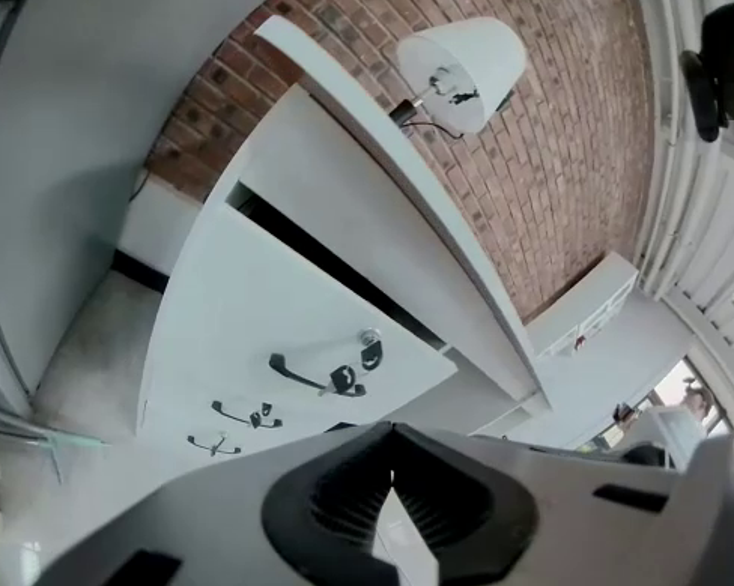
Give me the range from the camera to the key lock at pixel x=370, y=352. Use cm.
about 18.3 cm
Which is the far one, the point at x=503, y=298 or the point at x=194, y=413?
the point at x=194, y=413
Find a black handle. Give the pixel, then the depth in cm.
x=279, y=362, 18.8 cm
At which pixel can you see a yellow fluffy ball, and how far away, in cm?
yellow fluffy ball not found
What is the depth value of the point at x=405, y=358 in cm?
about 23.2 cm
